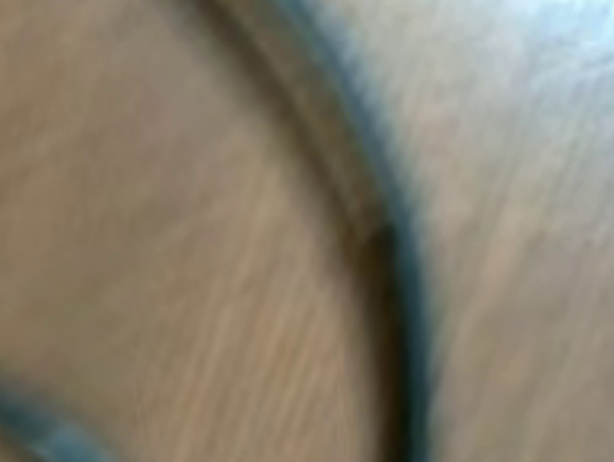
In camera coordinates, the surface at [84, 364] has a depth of 0.14 m.
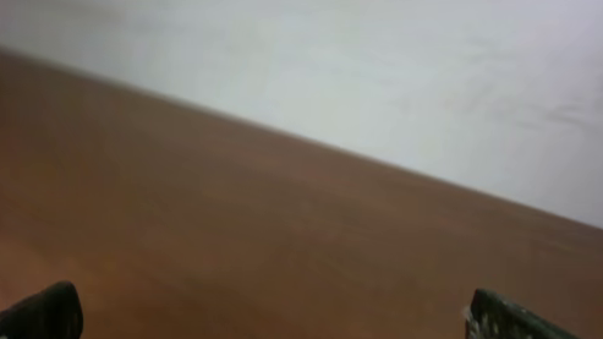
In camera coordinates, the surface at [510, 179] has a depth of 0.59 m.
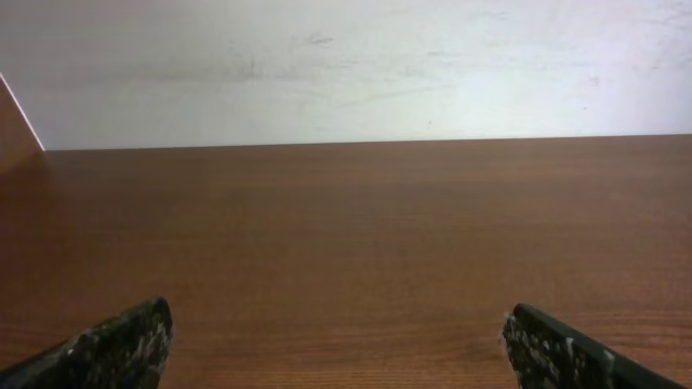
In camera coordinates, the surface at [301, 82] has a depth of 0.58 m.
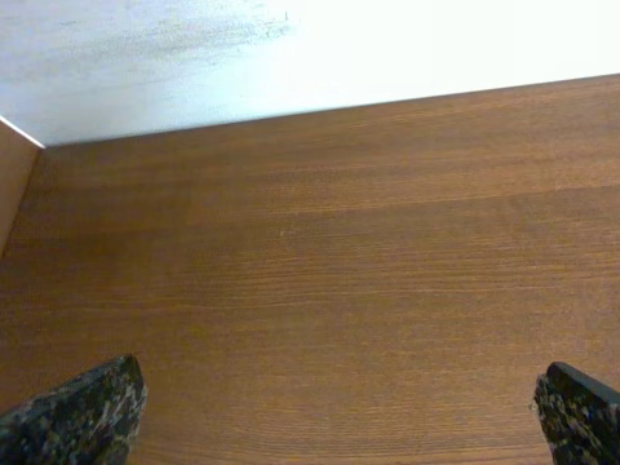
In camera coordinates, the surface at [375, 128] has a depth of 0.52 m.
